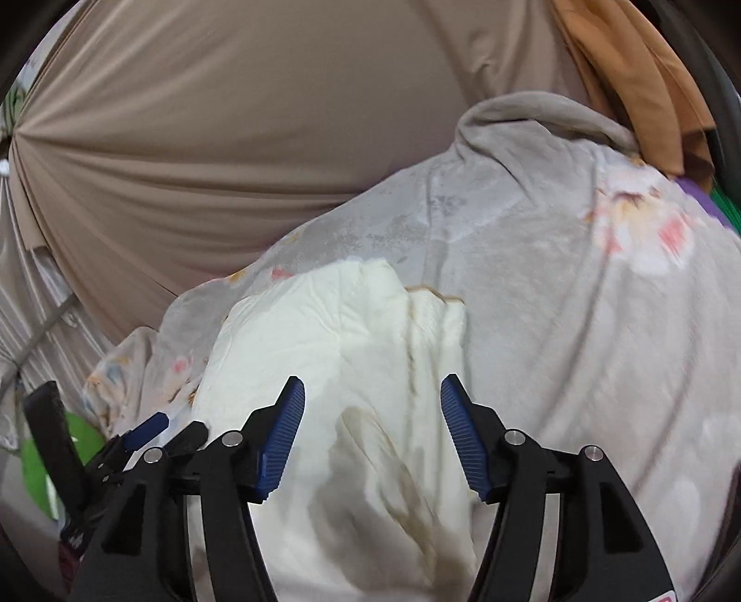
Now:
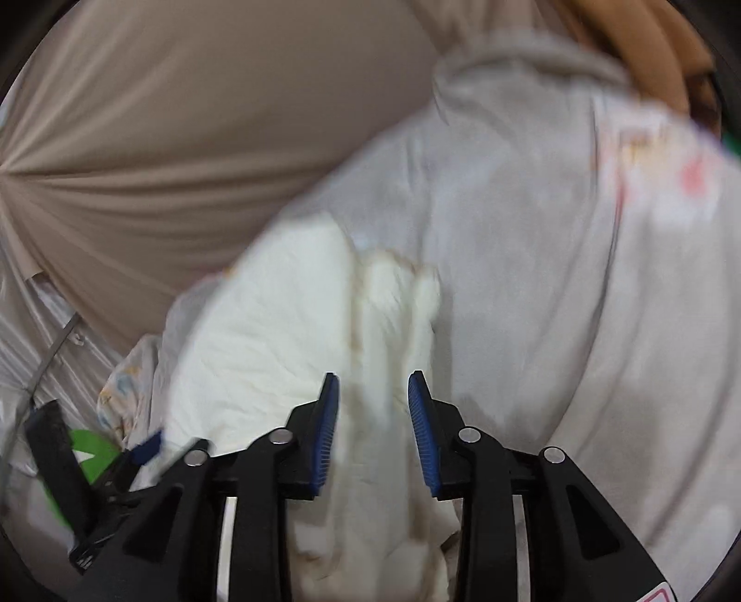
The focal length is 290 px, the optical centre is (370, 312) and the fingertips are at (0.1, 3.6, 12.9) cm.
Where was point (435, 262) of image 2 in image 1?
[452, 288]
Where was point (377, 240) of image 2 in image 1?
[397, 264]
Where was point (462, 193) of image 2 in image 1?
[476, 231]
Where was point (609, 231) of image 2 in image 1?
[596, 274]
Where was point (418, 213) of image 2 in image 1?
[435, 245]
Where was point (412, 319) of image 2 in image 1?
[443, 332]
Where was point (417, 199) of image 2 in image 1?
[435, 233]
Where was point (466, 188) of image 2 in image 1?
[479, 227]
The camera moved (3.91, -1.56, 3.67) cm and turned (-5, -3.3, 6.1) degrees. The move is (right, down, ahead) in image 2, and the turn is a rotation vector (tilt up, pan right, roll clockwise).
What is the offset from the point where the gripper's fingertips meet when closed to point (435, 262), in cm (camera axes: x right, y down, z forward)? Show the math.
Match in image 1: (452, 288)
Lens distortion: small
Corrected for the turn = (452, 288) rotated by (5, 3.3, -6.1) degrees = (467, 252)
Disparity in x = 467 - 435 = 32 px
Pixels from centre = 467 - 370 = 97 px
Depth = (focal length * move right - pixels from centre * move ahead) / disparity = (290 * 3.91 - 97 * 3.67) / 32 = (1133.9 - 355.99) / 32 = 777.91 / 32 = 24.3 cm
Right of the camera ~ 5.6 cm
Down from the camera ~ -4.3 cm
Offset = (right, down, depth) - fingertips = (5.6, -4.3, 24.3) - (0.1, 3.6, 12.9) = (5.5, -7.9, 11.4) cm
If I closed now, would that point be between the fingertips? no
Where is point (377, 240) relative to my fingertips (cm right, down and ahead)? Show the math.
Match in image 1: (397, 264)
Lens distortion: small
Corrected for the turn = (397, 264) rotated by (5, 3.3, -6.1) degrees = (408, 234)
Disparity in x = 408 - 377 = 31 px
Pixels from centre = 408 - 370 = 38 px
Depth = (focal length * move right - pixels from centre * move ahead) / disparity = (290 * 3.91 - 38 * 3.67) / 31 = (1133.9 - 139.46) / 31 = 994.44 / 31 = 32.1 cm
Right of the camera ~ 0.7 cm
Down from the camera ~ -8.2 cm
Offset = (right, down, depth) - fingertips = (0.7, -8.2, 32.1) - (0.1, 3.6, 12.9) = (0.6, -11.8, 19.2) cm
If I closed now, would that point be between the fingertips? no
